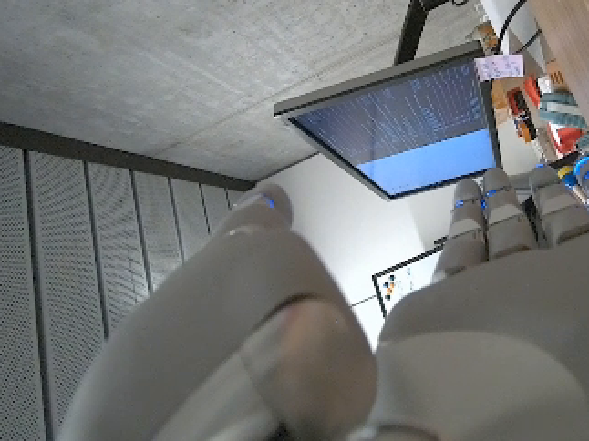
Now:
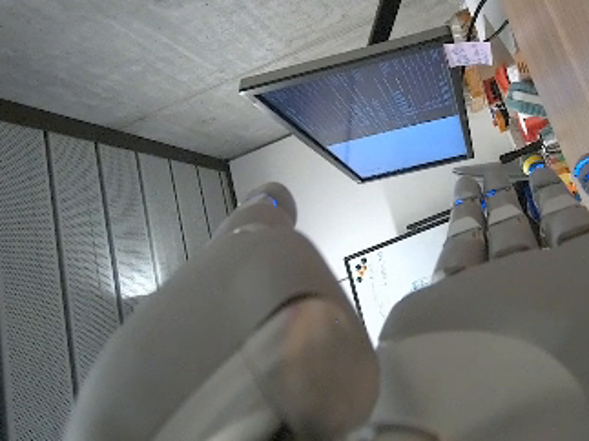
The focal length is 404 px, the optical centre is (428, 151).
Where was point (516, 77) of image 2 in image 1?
[548, 88]
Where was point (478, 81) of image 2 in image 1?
[502, 92]
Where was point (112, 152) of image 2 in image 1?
[146, 178]
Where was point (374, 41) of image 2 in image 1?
[403, 59]
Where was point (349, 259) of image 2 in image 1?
[377, 277]
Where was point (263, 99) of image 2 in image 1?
[296, 122]
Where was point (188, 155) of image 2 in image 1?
[218, 179]
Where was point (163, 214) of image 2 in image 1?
[195, 234]
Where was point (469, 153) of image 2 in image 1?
[498, 166]
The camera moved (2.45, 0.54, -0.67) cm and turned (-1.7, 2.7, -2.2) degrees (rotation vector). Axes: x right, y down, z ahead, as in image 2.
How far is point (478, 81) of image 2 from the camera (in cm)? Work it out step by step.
In image 1: (502, 92)
Lens distortion: small
With the camera's turn undone = (502, 92) rotated by (1.7, -2.7, 2.2) degrees = (485, 83)
Disparity in x = 485 - 478 = 7 px, too small to triangulate
Estimated depth ~ 169.2 cm
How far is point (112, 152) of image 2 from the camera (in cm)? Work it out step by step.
In image 1: (146, 178)
Lens distortion: small
With the camera's turn undone = (146, 178) rotated by (1.7, -2.7, 2.2) degrees = (116, 155)
Disparity in x = 116 - 112 = 4 px, too small to triangulate
Estimated depth ~ 180.3 cm
